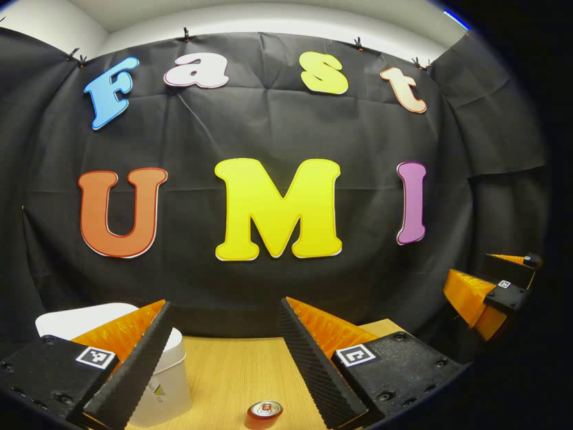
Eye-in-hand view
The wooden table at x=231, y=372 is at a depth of 42 centimetres.
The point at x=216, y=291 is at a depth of 53 centimetres.
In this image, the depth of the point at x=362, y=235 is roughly 60 centimetres.
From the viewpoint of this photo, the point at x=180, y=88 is 54 centimetres away.
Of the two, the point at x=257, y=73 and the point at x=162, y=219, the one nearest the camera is the point at x=162, y=219.
